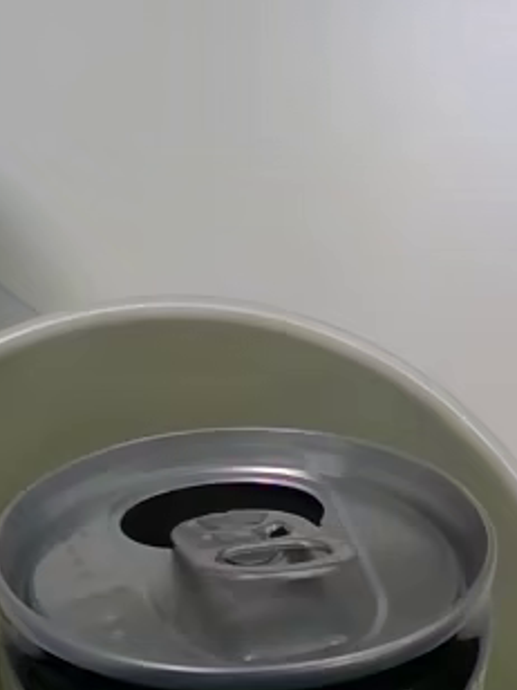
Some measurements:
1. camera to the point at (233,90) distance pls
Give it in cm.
around 51.9 centimetres
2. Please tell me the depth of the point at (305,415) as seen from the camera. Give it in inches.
around 10.4 inches
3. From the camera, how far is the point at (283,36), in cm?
around 53.2 centimetres
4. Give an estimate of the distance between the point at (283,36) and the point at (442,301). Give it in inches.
around 7.3 inches
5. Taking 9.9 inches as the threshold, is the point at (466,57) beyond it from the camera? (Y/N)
Y
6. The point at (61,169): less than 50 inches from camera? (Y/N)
Y
